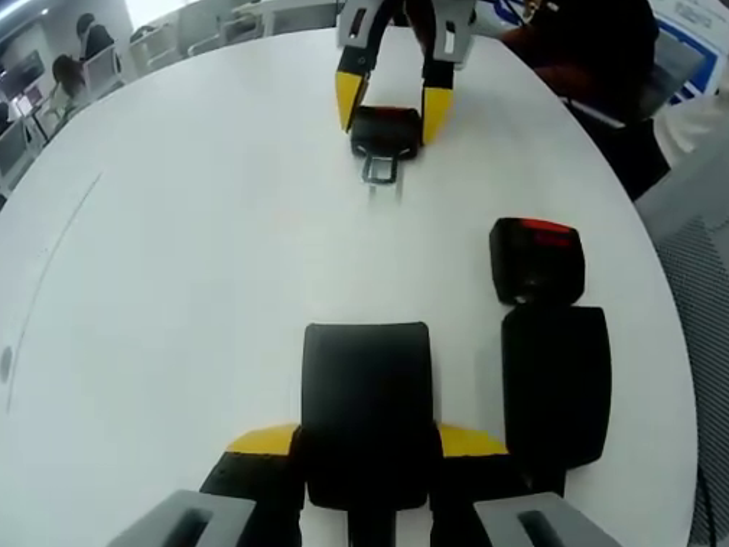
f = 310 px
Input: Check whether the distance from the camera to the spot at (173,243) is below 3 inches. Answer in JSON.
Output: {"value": false}
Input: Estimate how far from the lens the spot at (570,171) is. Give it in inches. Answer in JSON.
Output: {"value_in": 8.4}
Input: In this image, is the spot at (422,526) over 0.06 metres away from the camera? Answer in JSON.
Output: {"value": true}
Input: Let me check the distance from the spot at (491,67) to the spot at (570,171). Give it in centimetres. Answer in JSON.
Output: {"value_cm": 24.5}
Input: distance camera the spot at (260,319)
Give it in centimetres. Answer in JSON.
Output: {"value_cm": 15.4}
